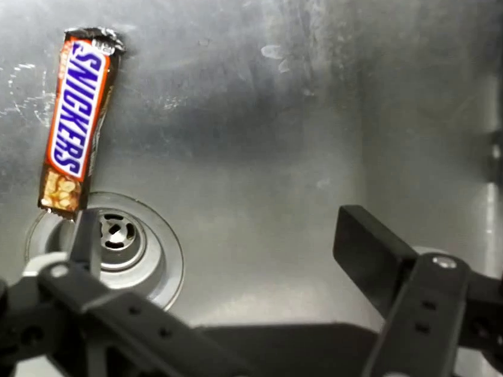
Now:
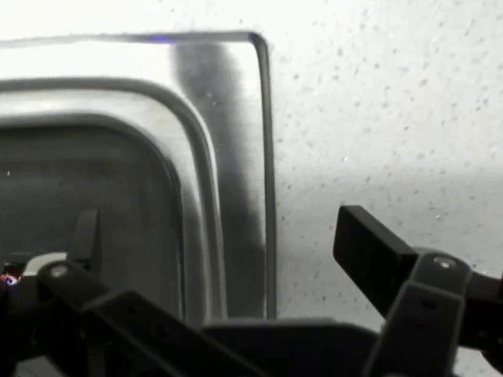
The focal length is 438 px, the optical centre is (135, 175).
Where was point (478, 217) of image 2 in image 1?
out of view
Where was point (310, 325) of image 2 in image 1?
on the gripper
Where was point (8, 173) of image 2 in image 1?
out of view
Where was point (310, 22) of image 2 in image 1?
out of view
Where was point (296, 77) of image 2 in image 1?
out of view
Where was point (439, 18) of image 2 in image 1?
out of view
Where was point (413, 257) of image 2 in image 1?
on the gripper
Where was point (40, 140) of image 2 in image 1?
out of view
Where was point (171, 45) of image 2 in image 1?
out of view
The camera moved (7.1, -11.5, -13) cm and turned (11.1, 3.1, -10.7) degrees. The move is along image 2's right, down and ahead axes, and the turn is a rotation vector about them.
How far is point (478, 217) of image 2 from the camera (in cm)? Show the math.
Same point in image 1: out of view, so can't triangulate
Estimated depth ≈ 23.1 cm
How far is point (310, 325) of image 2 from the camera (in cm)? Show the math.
Same point in image 1: it moves with the camera, so can't triangulate
Estimated depth ≈ 9.2 cm
